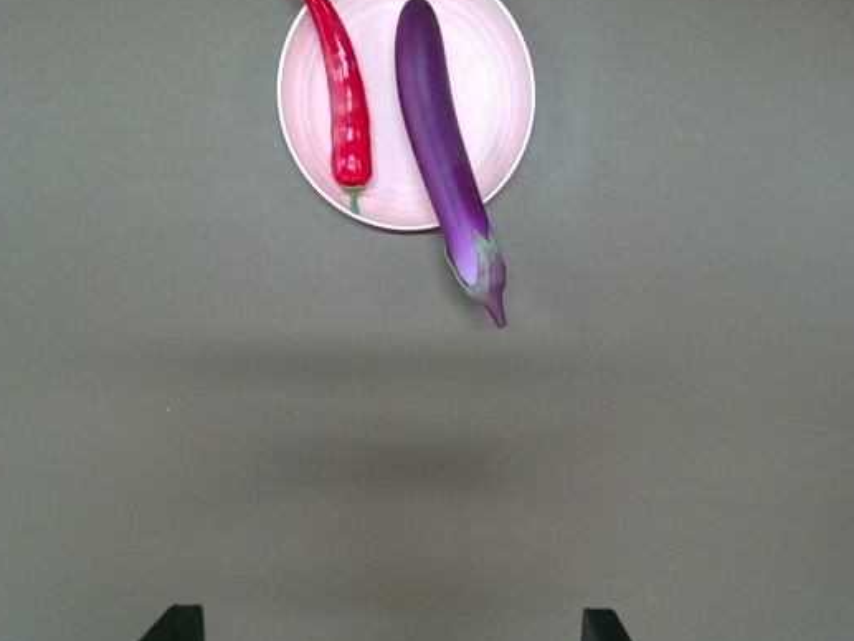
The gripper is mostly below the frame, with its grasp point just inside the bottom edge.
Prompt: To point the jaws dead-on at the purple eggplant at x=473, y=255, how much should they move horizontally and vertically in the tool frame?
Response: right 3.7 centimetres and up 12.6 centimetres

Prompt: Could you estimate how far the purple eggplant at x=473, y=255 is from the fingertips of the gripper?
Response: 34.4 centimetres

